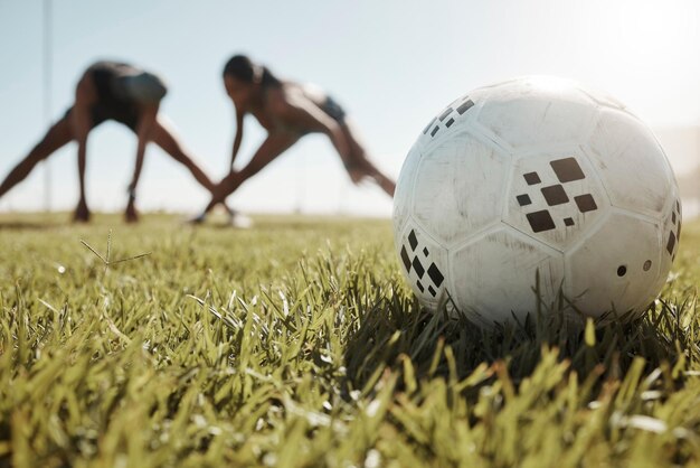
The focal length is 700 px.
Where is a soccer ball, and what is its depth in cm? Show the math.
Pixel: (537, 206)
Opposite edges: (394, 204), (680, 206)
Size in pixels = sqrt((680 - 394)^2 + (206 - 204)^2) = 286 px
Actual size ≈ 22.0 cm
Depth = focal length * actual size / size in pixels = 700 * 22.0 / 286 = 53.8 cm
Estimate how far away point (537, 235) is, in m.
0.532
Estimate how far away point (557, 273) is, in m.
0.533
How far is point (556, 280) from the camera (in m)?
0.534
